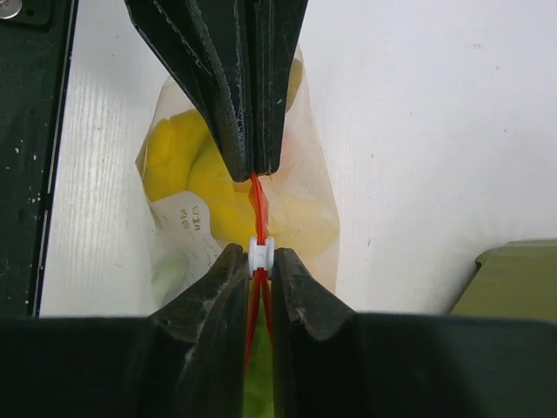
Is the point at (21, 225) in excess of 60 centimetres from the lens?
No.
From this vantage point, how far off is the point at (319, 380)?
5.1 centimetres.
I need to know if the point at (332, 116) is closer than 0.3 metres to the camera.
No.
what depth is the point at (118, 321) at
3.2 centimetres.
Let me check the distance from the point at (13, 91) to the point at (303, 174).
27.0 centimetres.
